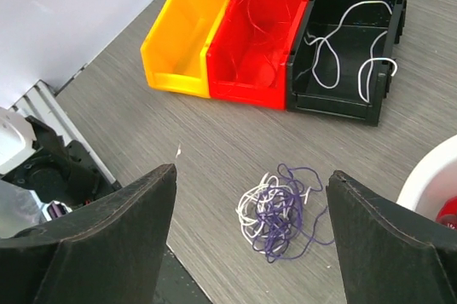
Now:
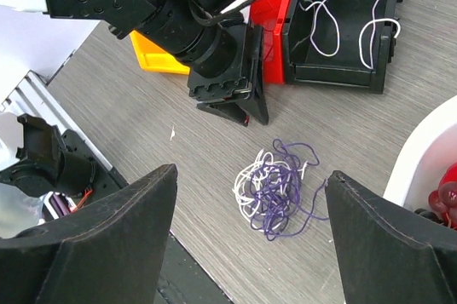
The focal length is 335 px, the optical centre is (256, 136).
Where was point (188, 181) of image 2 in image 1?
[191, 199]
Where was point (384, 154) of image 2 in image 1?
[385, 185]
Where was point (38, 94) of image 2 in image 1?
[46, 103]
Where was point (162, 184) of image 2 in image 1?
on the gripper
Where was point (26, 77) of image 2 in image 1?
[35, 86]
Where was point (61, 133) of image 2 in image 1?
[66, 144]
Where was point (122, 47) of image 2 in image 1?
[134, 64]
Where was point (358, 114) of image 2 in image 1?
[360, 145]
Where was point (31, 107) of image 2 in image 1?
[37, 116]
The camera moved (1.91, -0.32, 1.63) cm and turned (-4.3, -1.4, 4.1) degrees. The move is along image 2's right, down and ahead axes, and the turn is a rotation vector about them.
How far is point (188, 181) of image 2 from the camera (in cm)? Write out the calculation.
Same point in image 1: (191, 199)
Lens distortion: small
Corrected for the turn = (191, 199) rotated by (4.3, 1.4, -4.1) degrees = (204, 177)
Disparity in x = 204 - 188 = 16 px
Pixels from centre = 204 - 256 = -52 px
Depth = (focal length * move right - pixels from centre * move ahead) / disparity = (335 * 1.91 - (-52) * 1.63) / 16 = (639.85 - (-84.76)) / 16 = 724.61 / 16 = 45.3 cm
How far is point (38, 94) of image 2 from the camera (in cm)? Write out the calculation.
Same point in image 1: (46, 103)
Lens distortion: small
Corrected for the turn = (46, 103) rotated by (4.3, 1.4, -4.1) degrees = (53, 93)
Disparity in x = 53 - 38 = 15 px
Pixels from centre = 53 - 256 = -203 px
Depth = (focal length * move right - pixels from centre * move ahead) / disparity = (335 * 1.91 - (-203) * 1.63) / 15 = (639.85 - (-330.89)) / 15 = 970.74 / 15 = 64.7 cm
